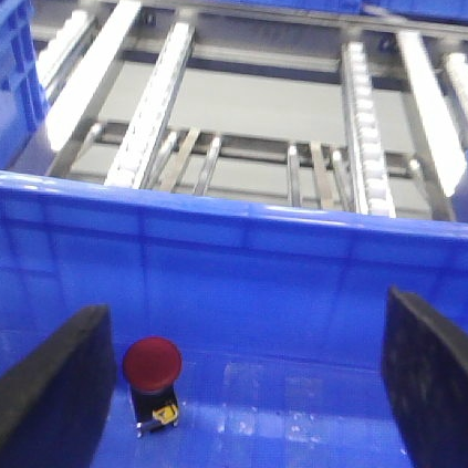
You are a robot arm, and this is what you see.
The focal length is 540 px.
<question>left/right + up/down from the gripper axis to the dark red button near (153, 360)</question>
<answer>59 millimetres to the left, then 160 millimetres down</answer>
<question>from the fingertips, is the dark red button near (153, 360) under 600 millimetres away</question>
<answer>yes</answer>
